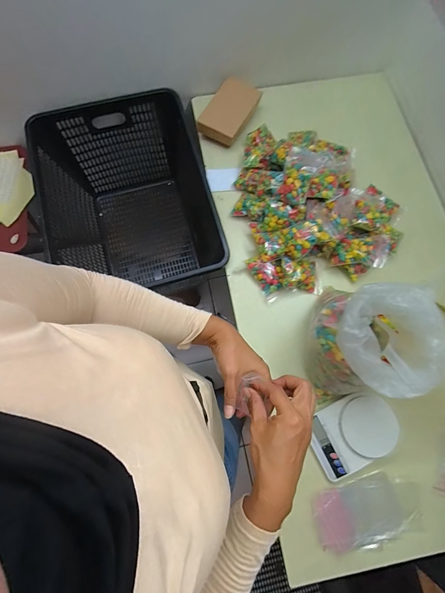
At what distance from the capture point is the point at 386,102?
0.887 metres

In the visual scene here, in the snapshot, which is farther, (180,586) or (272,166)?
(272,166)

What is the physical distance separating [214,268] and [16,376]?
52.9 cm

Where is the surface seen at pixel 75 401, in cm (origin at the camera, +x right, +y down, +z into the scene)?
(-10.7, 7.6, 20.9)

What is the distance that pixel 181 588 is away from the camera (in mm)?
212

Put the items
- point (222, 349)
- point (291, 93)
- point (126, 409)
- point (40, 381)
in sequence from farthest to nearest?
point (291, 93), point (222, 349), point (126, 409), point (40, 381)

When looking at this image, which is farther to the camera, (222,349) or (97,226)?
(97,226)

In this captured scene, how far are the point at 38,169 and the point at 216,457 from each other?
3.177 ft

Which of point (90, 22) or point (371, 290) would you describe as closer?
point (371, 290)

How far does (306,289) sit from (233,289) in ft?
0.577

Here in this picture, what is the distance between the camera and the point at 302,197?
2.122 feet

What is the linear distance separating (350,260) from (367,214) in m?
0.120

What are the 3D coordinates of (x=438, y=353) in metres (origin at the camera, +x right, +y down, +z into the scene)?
(0.328, 0.086, 0.438)

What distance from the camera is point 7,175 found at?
34.33 inches

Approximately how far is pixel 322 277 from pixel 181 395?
54.0cm

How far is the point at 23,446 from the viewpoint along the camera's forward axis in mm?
147

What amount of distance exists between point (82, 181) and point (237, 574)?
3.517ft

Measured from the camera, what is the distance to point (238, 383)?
39.9 centimetres

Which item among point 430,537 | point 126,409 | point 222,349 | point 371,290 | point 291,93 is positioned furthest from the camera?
point 291,93

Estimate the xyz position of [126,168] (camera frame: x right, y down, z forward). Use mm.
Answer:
(-335, -448, 1010)

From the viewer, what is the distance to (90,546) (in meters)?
0.152

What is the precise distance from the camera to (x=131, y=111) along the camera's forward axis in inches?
33.68

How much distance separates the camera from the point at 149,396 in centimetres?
25.5
